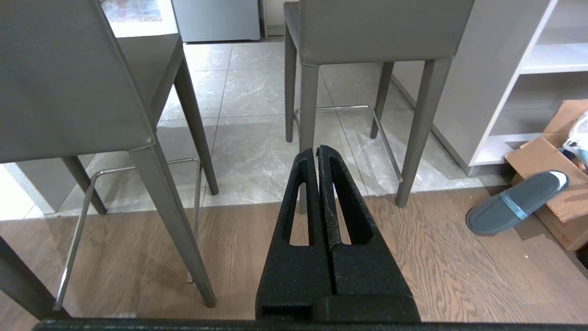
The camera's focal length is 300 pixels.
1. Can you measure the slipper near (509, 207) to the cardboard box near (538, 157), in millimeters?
approx. 200 mm
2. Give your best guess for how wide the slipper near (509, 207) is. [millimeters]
approx. 97 mm
